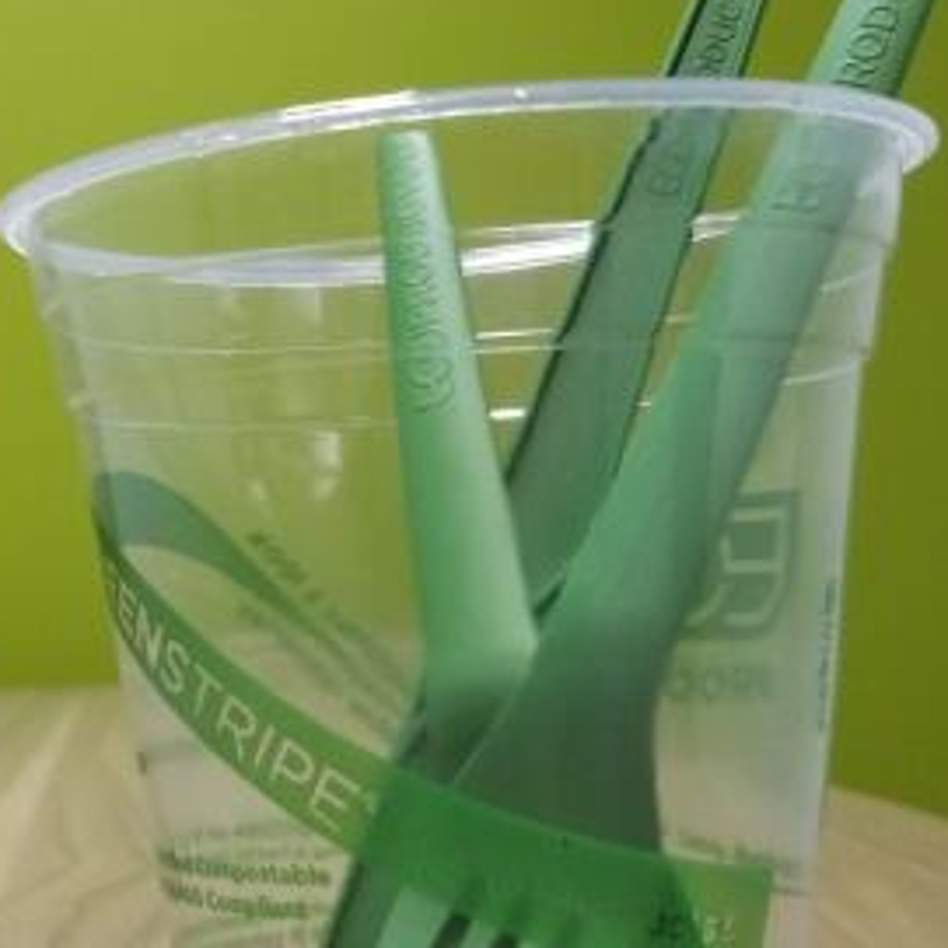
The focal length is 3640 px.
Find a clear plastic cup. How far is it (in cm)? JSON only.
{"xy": [334, 648], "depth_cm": 39.4}
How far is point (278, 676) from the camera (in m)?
0.40
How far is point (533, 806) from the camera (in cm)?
37.3
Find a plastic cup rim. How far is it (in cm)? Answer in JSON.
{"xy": [439, 106], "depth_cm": 38.2}
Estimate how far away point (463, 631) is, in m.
0.38
